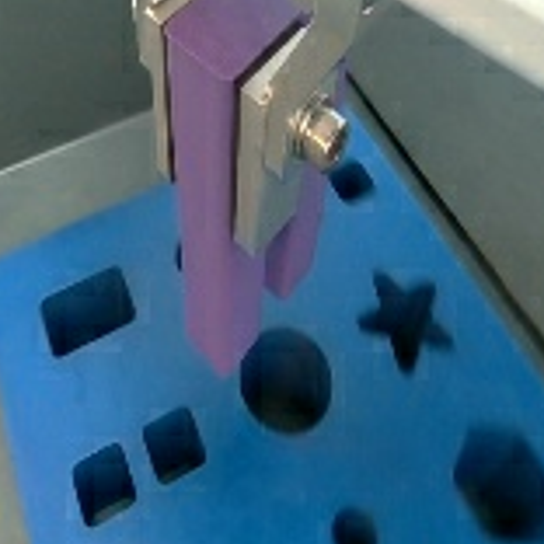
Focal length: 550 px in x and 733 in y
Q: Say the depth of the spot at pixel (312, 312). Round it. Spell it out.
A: Twenty-seven centimetres.
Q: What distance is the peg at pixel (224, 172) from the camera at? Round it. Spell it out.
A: Thirteen centimetres.
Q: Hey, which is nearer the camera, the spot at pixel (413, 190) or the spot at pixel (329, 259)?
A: The spot at pixel (329, 259).
